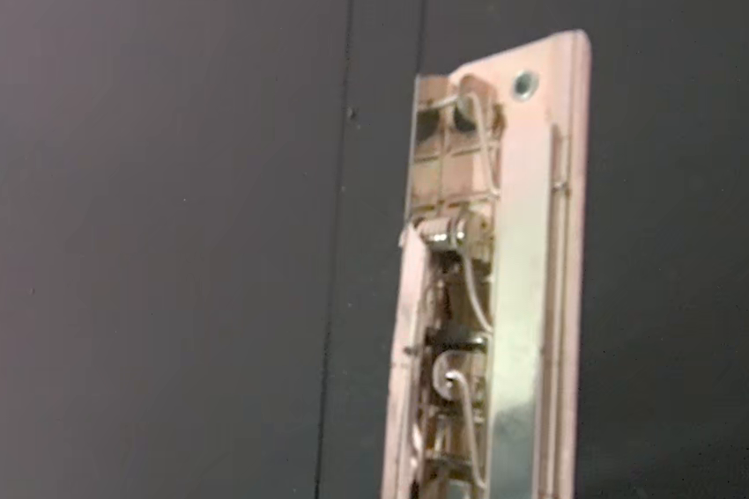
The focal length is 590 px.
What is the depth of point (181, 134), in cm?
17.4
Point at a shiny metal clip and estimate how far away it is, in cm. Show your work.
Pixel: (498, 341)
Edges: (393, 346), (578, 353)
Size in the image = √((578 - 393)² + (353 - 346)²) = 185 px
True size ≈ 3.3 cm
Depth = focal length · true size / size in the image = 590 · 3.3 / 185 = 10.5 cm
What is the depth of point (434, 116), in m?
0.12
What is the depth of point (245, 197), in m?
0.15
